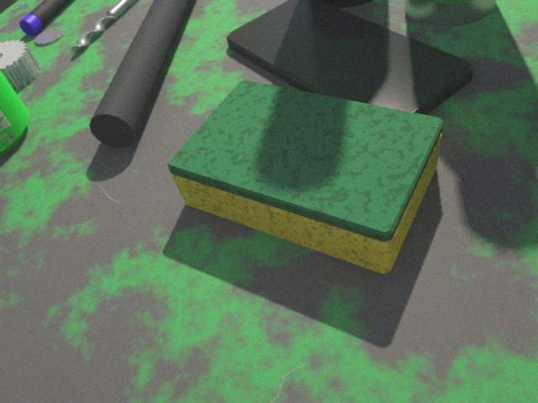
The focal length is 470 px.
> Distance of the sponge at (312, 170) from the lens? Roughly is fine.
0.19 metres.
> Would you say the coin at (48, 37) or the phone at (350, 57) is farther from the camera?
The coin is further away.
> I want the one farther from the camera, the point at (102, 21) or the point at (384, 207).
The point at (102, 21), it's more distant.
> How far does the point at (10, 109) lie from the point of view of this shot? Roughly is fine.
It's about 0.28 metres away.
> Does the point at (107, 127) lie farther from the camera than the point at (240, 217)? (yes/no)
Yes.
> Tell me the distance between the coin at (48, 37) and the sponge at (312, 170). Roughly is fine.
Around 0.29 metres.
